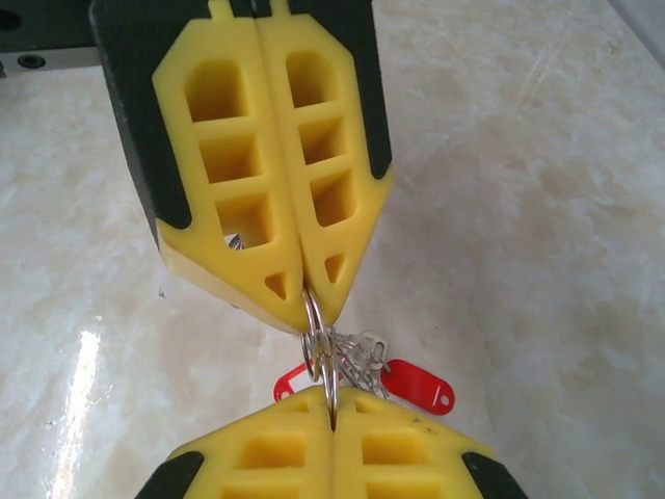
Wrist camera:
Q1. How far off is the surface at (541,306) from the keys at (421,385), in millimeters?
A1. ~113 mm

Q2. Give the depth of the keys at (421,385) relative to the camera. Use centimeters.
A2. ~25.5 cm

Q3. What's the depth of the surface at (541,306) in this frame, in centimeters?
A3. ~29.5 cm

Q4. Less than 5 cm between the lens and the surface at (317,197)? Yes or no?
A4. no

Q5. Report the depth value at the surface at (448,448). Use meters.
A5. ~0.064 m

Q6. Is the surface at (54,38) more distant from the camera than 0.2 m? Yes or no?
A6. no

